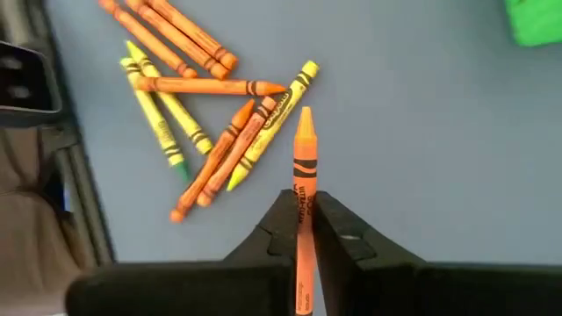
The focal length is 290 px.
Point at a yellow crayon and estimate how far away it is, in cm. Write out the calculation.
Pixel: (287, 101)
Edge pixels: (227, 188), (313, 62)
Apparent size = √((313 − 227)² + (188 − 62)²) = 153 px
Real size ≈ 9.2 cm
Depth = focal length × real size ÷ apparent size = 290 × 9.2 ÷ 153 = 17.4 cm
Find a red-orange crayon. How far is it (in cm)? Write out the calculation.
Pixel: (215, 183)
Edge pixels: (200, 204), (272, 98)
Apparent size = √((272 − 200)² + (204 − 98)²) = 128 px
Real size ≈ 8.0 cm
Depth = focal length × real size ÷ apparent size = 290 × 8.0 ÷ 128 = 18.1 cm
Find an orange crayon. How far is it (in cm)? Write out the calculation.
Pixel: (229, 135)
Edge pixels: (173, 222), (252, 99)
Apparent size = √((252 − 173)² + (222 − 99)²) = 146 px
Real size ≈ 9.4 cm
Depth = focal length × real size ÷ apparent size = 290 × 9.4 ÷ 146 = 18.7 cm
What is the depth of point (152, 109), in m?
0.185
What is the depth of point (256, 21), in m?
0.176
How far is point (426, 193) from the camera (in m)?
0.163
